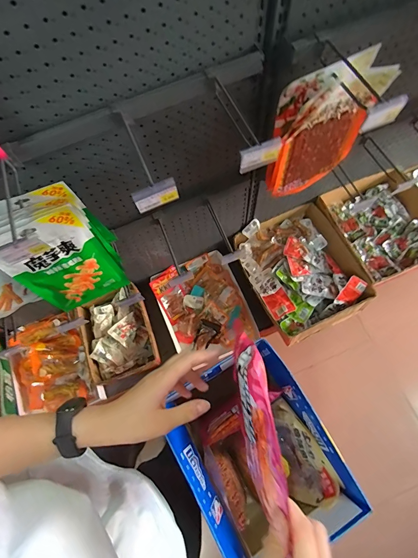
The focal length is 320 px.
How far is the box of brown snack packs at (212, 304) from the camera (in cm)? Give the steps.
Edge pixels: (192, 259), (229, 348)
True size ≈ 34.9 cm
Apparent size = √((229 − 192)² + (348 − 259)²) = 96 px
Distance from the camera = focal length × true size / apparent size = 320 × 34.9 / 96 = 116.3 cm
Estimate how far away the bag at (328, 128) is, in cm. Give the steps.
Edge pixels: (358, 77), (284, 196)
True size ≈ 29.0 cm
Apparent size = √((358 − 284)² + (196 − 77)²) = 140 px
Distance from the camera = focal length × true size / apparent size = 320 × 29.0 / 140 = 66.3 cm
